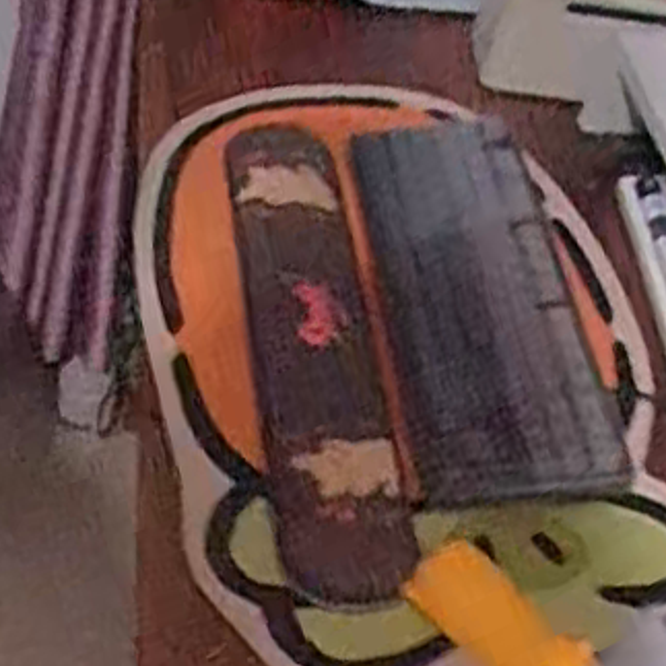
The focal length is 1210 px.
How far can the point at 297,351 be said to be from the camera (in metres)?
0.879

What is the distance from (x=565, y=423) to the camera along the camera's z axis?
82.6cm

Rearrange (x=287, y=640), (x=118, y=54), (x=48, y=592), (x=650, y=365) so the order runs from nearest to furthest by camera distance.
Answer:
1. (x=287, y=640)
2. (x=650, y=365)
3. (x=118, y=54)
4. (x=48, y=592)

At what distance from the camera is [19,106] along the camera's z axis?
1.177 meters

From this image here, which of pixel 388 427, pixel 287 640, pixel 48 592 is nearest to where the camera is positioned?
pixel 287 640

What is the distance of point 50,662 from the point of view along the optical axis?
1.344 metres

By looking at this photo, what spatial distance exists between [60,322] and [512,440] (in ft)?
2.806

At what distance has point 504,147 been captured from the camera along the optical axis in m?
0.996

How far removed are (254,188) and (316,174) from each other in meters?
0.053

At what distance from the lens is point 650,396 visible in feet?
2.904

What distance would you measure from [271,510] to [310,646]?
10.0 cm

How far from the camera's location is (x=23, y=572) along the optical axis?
1336 millimetres

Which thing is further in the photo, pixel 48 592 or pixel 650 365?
pixel 48 592

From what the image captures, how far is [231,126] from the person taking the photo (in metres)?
1.017

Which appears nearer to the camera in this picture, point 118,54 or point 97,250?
point 118,54

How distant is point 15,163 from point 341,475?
66.5cm

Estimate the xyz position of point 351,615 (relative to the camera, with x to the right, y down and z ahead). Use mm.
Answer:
(11, 173, 739)

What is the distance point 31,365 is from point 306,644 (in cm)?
94.9

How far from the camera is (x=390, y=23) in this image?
1.206 meters

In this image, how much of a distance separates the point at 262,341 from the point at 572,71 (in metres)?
0.402

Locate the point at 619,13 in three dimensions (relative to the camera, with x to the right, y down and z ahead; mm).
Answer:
(242, -271, 1066)

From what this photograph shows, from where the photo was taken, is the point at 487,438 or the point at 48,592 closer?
the point at 487,438

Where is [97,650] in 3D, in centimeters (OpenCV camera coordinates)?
(-26.6, 35.9, 134.3)
